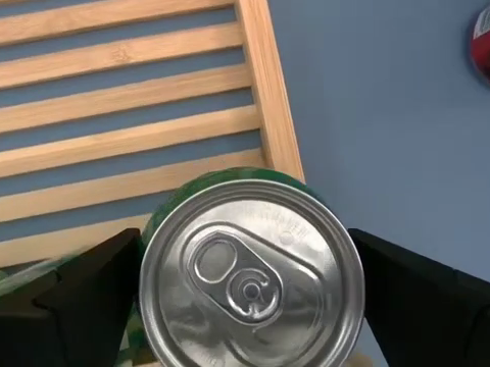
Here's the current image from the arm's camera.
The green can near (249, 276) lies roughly 1.9 centimeters from the fingertips.
